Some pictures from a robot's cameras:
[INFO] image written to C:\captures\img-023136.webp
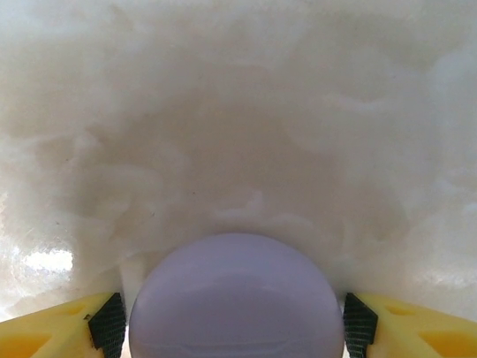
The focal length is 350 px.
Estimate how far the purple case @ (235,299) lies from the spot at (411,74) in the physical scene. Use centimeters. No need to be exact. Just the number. 6
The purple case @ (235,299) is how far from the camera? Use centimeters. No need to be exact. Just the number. 7
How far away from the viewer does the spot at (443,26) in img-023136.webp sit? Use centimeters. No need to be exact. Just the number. 7
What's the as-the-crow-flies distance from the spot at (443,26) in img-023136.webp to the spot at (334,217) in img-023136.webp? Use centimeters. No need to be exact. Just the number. 5
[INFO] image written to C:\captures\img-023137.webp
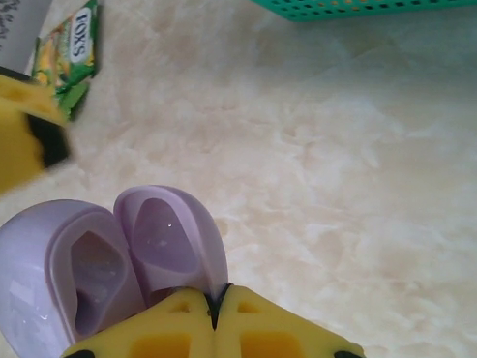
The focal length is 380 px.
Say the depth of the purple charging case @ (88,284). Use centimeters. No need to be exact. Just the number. 8
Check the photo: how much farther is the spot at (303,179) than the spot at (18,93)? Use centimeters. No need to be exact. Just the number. 16
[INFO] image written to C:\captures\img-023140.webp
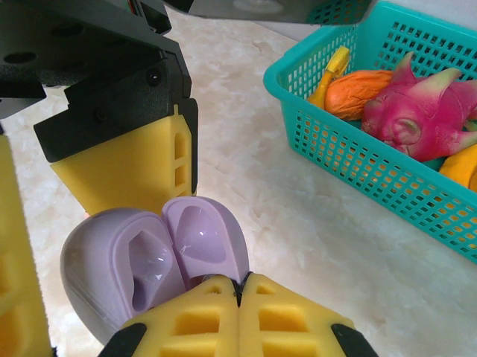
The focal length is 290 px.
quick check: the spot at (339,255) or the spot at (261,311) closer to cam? spot at (261,311)
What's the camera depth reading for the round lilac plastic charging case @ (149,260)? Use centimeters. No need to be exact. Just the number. 8
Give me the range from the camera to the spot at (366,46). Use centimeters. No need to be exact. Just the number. 42
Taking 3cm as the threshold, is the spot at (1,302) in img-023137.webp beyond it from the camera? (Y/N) Y
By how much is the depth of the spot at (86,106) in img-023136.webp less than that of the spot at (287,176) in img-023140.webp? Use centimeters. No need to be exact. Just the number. 28
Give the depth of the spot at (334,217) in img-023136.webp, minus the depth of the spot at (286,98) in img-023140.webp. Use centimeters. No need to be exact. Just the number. -20
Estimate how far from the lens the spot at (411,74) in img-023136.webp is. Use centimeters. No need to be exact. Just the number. 7
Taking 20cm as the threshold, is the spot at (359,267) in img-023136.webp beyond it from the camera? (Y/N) N
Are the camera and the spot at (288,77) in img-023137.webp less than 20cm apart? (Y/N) N
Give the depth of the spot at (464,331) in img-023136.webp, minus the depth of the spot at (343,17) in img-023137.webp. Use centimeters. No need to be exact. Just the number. -24
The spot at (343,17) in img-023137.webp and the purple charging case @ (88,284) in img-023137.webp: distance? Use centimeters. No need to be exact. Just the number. 30
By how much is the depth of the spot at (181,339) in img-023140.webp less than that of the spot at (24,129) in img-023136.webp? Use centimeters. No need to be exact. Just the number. 2
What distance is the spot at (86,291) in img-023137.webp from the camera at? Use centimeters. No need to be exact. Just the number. 8
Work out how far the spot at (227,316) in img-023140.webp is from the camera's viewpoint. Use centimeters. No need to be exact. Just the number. 7
